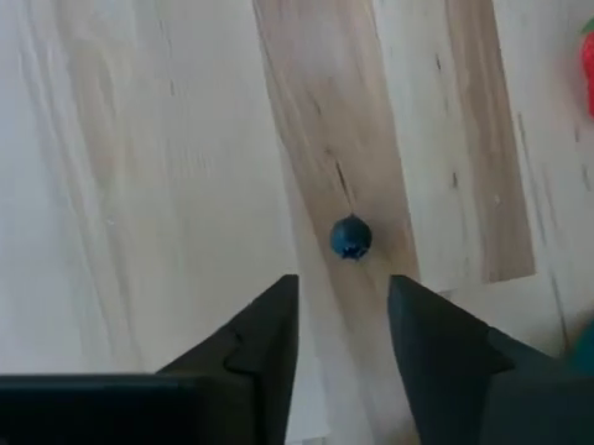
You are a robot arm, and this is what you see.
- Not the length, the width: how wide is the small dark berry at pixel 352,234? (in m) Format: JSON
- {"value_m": 0.014}
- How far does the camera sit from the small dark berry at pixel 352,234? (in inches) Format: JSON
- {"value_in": 5.5}
